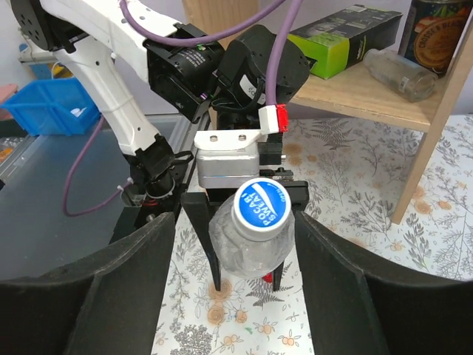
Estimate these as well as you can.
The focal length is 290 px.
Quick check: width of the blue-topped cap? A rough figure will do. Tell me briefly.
roughly 1 inch
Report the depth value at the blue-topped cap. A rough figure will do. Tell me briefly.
The depth is 6 inches.
